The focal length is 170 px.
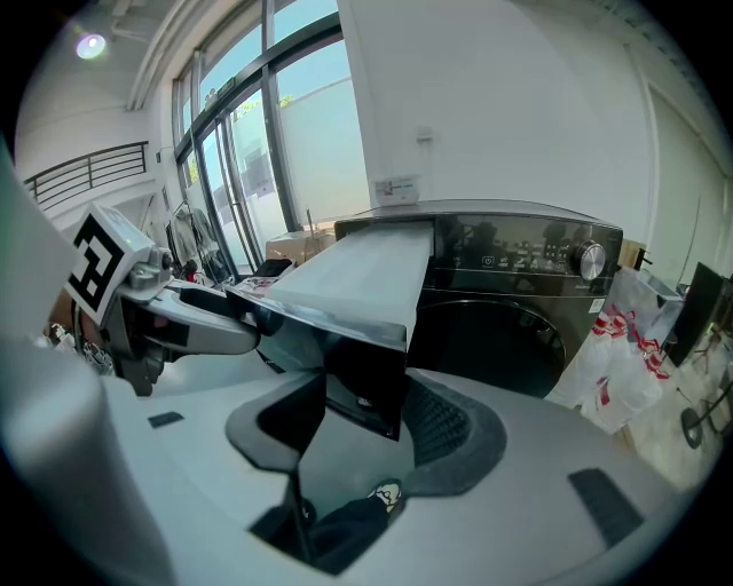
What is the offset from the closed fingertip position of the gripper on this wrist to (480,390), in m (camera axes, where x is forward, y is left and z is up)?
(-0.048, -0.055, 0.009)

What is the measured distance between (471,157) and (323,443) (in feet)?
4.302

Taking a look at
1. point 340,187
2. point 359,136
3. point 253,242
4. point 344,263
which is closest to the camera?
point 344,263

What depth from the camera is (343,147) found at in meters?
1.145

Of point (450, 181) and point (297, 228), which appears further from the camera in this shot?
point (297, 228)

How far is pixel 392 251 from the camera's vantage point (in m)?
0.197

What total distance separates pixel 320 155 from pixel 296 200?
498 millimetres

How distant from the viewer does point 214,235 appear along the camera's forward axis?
2094mm

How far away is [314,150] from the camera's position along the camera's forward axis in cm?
122.6

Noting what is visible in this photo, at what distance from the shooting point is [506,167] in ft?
2.270

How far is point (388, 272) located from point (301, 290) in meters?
0.080

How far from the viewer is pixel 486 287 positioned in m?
0.260

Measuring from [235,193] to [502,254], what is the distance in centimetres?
256.6

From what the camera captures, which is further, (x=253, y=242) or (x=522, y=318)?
(x=253, y=242)

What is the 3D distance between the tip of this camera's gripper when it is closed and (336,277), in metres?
0.083

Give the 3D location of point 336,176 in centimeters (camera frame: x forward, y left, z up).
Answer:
(128.4, 25.2, 90.7)

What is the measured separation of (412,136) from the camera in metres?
0.787

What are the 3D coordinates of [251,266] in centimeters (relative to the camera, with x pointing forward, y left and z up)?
(212.5, 159.0, 27.6)

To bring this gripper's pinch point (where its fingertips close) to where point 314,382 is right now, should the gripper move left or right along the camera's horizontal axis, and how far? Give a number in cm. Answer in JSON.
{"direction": "left", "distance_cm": 1.8}

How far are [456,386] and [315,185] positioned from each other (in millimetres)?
1694

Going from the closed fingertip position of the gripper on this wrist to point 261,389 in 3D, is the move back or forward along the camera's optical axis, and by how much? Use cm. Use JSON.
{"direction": "back", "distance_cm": 4.7}

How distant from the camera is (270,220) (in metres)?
1.734

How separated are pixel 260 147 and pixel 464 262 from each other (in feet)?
7.162

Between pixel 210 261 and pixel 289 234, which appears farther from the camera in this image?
pixel 210 261

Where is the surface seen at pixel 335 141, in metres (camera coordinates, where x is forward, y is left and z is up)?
(1.139, 0.253, 1.165)

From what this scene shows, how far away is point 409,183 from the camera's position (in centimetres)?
46.0

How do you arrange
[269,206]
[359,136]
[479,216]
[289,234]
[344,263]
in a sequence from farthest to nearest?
1. [269,206]
2. [289,234]
3. [359,136]
4. [479,216]
5. [344,263]
